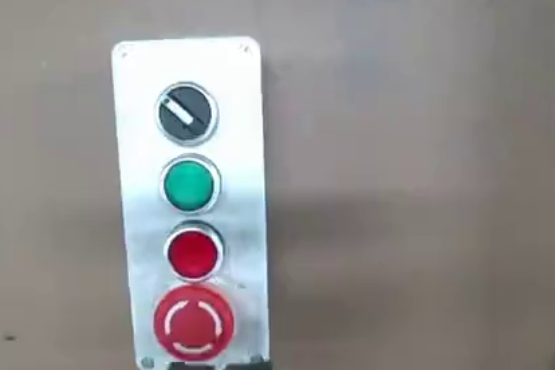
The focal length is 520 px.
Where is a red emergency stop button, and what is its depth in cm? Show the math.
Pixel: (193, 323)
Edges: (153, 322), (233, 322)
Size in pixels = 233 − 153 = 80 px
Real size ≈ 3.8 cm
Distance = focal length × real size ÷ size in pixels = 520 × 3.8 ÷ 80 = 24.7 cm
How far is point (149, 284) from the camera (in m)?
0.263
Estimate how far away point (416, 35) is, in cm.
30.3
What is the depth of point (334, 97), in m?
0.310
